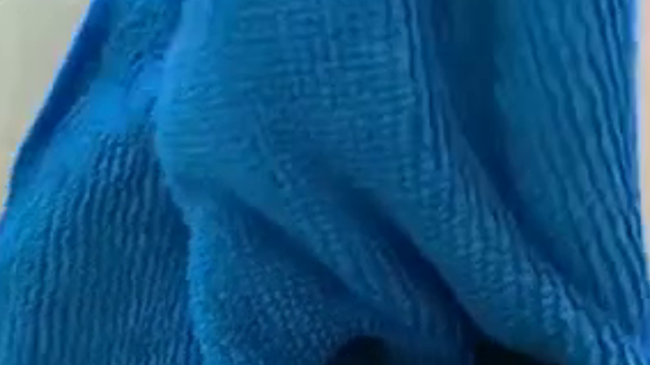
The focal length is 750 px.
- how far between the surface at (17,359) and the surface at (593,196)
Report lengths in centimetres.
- Approximately 8.4 centimetres.
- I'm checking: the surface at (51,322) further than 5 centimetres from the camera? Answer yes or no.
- Yes.
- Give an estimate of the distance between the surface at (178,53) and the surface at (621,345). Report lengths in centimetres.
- Approximately 7.4 centimetres.
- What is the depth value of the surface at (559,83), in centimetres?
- Approximately 9.5 centimetres.
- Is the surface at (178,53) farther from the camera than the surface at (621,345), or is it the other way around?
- The surface at (178,53).
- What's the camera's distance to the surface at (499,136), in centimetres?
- Approximately 9.7 centimetres.
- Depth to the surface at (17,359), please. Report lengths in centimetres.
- Approximately 10.9 centimetres.
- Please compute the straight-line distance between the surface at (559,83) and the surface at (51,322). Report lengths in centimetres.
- Approximately 8.0 centimetres.
